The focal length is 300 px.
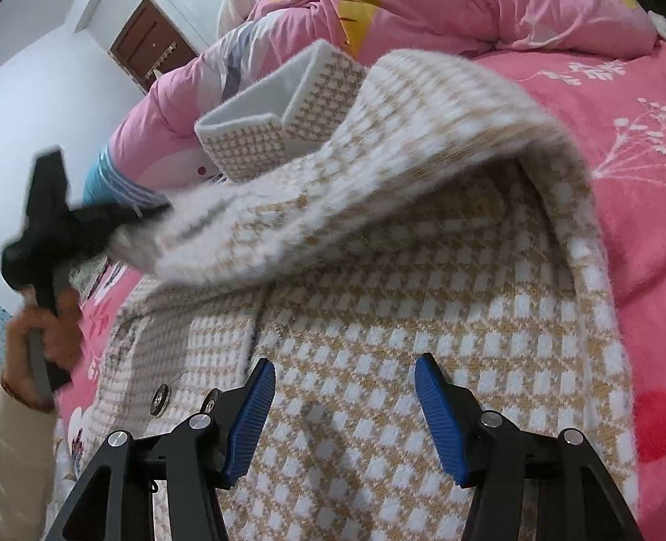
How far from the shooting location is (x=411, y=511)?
74 millimetres

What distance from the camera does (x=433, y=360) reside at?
9.9 cm

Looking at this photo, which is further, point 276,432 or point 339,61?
point 339,61

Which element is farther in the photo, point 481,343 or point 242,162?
point 242,162

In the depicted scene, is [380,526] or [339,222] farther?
[339,222]

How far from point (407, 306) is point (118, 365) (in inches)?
12.93

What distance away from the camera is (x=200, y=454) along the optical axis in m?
0.062

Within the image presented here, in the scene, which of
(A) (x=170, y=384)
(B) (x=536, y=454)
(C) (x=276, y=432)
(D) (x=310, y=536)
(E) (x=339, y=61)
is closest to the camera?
(B) (x=536, y=454)

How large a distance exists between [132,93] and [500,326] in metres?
3.273

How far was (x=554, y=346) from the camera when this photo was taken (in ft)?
0.256

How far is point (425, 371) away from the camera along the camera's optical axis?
0.314 feet

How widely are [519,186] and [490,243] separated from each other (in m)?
0.034

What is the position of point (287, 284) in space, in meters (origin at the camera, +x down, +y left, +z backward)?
(0.008, 0.026, -0.170)

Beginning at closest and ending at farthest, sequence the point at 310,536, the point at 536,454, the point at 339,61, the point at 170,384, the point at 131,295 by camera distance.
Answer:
the point at 536,454, the point at 310,536, the point at 170,384, the point at 339,61, the point at 131,295

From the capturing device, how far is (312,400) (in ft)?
0.387

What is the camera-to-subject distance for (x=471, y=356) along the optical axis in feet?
0.321

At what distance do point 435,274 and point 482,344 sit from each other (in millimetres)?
40

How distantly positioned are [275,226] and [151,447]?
0.400ft

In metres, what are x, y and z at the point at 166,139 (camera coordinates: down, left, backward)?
(-0.290, 0.362, -0.537)

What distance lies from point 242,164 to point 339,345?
284mm

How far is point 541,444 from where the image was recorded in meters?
0.058

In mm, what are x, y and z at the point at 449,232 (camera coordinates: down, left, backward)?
(-18, -54, -132)

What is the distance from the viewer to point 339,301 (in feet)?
0.479
